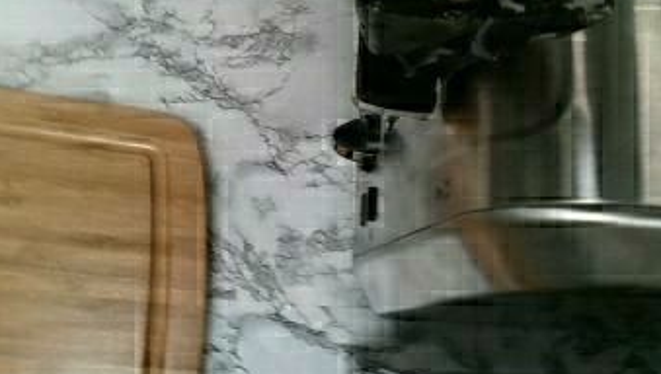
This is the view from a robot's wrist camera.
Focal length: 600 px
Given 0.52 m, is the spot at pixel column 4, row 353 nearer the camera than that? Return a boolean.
True
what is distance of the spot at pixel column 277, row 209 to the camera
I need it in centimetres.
Roughly 32.6 cm.
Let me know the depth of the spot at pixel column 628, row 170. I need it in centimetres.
Roughly 15.6 cm.
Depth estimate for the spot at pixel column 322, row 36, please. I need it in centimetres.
Roughly 35.4 cm.
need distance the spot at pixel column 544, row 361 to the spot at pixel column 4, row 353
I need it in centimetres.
Roughly 27.3 cm.
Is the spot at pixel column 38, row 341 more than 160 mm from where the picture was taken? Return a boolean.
True
